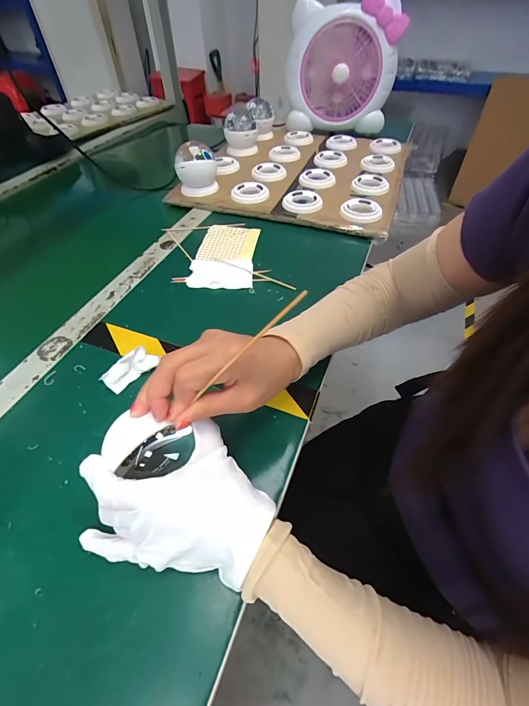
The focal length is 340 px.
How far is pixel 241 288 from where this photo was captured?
48.5 cm

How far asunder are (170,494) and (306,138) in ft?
3.092

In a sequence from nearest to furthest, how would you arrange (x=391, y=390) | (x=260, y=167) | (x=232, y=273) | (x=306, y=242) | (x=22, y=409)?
(x=22, y=409), (x=232, y=273), (x=306, y=242), (x=260, y=167), (x=391, y=390)

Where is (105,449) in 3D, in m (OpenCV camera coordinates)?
(-0.121, 0.074, 0.255)

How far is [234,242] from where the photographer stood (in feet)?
1.862

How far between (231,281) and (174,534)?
1.133 ft

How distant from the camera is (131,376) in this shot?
14.79 inches

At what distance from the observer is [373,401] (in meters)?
1.265

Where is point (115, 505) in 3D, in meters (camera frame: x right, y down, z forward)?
(-0.102, 0.104, 0.229)

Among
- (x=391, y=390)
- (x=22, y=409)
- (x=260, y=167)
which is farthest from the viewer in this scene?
(x=391, y=390)

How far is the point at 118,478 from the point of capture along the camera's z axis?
23.5 cm

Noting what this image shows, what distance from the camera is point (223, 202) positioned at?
641mm

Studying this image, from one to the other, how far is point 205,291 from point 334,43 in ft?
2.944

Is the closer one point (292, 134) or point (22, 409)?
point (22, 409)

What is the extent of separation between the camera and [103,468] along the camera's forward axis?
0.244 metres

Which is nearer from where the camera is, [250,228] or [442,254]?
[442,254]

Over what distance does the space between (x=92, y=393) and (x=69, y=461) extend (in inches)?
3.07

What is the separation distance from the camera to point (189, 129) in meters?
1.294

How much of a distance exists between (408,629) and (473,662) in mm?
40

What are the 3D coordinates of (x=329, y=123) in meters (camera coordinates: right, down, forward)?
(0.175, -0.616, 0.903)

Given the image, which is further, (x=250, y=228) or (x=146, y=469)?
(x=250, y=228)

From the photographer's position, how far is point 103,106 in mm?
1193

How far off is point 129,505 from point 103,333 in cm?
26.6
